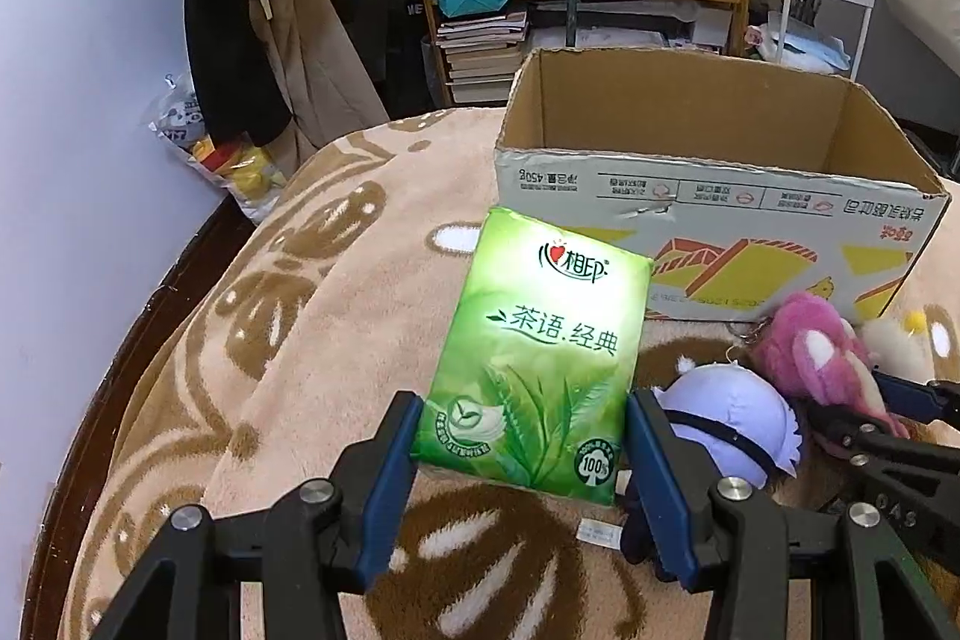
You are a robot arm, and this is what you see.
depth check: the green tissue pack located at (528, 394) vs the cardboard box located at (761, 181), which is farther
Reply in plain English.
Farther: the cardboard box
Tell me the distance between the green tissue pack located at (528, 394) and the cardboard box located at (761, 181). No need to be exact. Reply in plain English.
Roughly 6 in in a straight line.
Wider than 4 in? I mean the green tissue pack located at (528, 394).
nope
